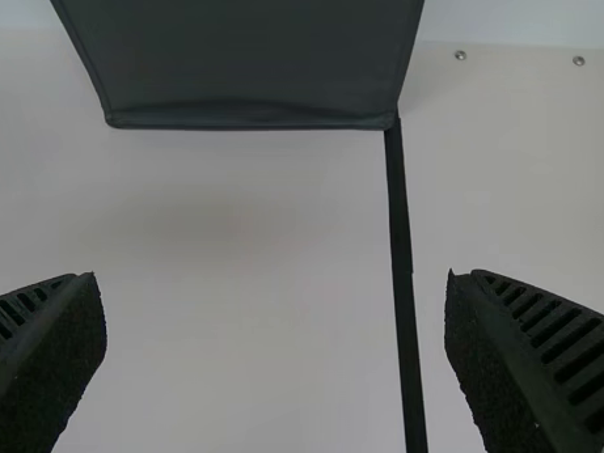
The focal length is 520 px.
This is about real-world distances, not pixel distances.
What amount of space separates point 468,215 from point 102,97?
1.227ft

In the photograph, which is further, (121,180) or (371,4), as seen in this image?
(121,180)

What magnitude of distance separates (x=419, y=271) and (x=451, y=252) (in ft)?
0.124

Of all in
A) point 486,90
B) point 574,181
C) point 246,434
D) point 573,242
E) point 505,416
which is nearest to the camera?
point 505,416

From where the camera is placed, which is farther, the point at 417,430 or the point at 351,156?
the point at 351,156

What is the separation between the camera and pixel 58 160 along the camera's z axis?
0.514 m

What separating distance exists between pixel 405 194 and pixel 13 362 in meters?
0.454

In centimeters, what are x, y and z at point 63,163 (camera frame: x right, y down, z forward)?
(-23.5, -6.2, 51.4)

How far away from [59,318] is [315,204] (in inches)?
16.14

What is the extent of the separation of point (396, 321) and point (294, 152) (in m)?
0.199

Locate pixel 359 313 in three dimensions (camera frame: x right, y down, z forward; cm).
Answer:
(5.1, 7.7, 44.9)

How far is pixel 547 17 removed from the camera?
22.67 inches

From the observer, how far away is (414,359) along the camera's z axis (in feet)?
1.414

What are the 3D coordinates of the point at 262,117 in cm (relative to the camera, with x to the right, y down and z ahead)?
(-3.9, -10.9, 52.4)

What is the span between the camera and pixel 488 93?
0.573 m

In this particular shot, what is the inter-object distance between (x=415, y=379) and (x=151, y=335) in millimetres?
226

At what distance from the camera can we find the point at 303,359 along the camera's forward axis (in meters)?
0.428

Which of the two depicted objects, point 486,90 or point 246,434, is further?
point 486,90

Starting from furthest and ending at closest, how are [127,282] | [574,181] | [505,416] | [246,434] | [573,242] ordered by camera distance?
[574,181]
[573,242]
[127,282]
[246,434]
[505,416]

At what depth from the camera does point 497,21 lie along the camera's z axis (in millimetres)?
582

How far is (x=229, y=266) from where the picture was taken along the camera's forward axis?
466mm

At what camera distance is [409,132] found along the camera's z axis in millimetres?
543

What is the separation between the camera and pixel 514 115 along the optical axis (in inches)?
22.04
